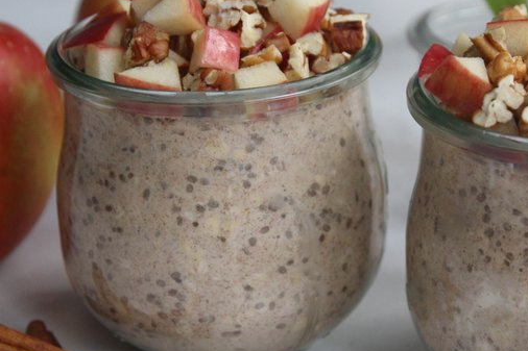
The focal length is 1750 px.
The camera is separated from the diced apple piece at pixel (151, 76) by 42.4 centimetres.
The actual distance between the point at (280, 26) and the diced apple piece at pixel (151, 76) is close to 3.9 centimetres.
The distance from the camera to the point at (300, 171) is 43.3 centimetres.
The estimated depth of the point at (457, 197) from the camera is 41.6 centimetres.
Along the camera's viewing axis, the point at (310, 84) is 42.7 centimetres out.
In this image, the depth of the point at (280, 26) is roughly 44.6 centimetres.
